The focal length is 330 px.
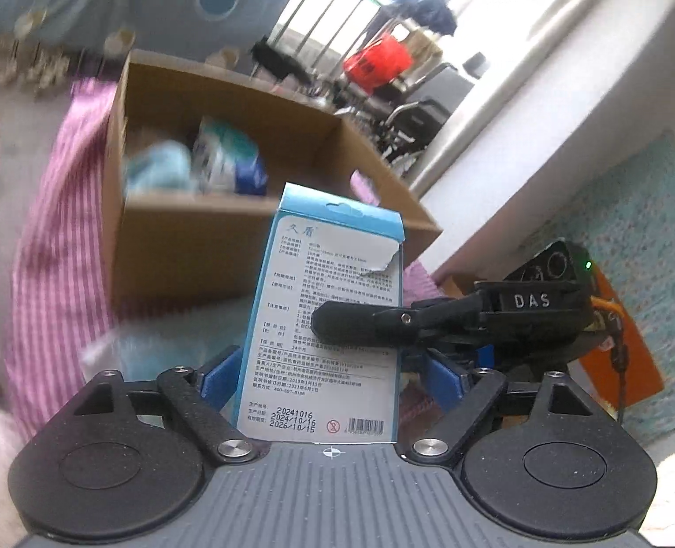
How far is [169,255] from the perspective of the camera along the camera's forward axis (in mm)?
213

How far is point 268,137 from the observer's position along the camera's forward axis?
1.568ft

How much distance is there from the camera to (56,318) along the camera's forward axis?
0.573 feet

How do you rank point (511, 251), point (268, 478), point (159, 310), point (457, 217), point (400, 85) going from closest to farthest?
1. point (268, 478)
2. point (159, 310)
3. point (457, 217)
4. point (511, 251)
5. point (400, 85)

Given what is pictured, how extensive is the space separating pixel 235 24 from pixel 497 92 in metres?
1.258

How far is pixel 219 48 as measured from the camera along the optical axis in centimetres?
131.0

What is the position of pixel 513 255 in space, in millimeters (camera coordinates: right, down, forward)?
(841, -87, 1421)

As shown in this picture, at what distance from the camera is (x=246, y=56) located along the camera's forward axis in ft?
4.641

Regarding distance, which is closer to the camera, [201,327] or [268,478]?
[268,478]

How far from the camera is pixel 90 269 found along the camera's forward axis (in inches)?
8.50

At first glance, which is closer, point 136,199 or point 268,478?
point 268,478

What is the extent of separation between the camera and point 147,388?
8.4cm

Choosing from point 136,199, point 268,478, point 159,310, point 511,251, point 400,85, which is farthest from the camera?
point 400,85

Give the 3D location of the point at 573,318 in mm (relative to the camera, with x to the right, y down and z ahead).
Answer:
(124, 23, 141)

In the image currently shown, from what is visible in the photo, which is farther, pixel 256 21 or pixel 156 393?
pixel 256 21

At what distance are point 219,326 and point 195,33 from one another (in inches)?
64.46

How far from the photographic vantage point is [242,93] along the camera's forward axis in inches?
15.49

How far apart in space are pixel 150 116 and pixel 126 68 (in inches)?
4.39

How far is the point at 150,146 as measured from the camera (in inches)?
13.29

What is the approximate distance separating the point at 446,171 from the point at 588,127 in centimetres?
58.3

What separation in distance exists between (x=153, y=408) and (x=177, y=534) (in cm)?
5.7

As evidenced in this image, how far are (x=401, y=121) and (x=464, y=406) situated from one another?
1.378 meters

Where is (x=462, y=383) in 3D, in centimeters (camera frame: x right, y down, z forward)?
(4.2, 3.7, 10.1)
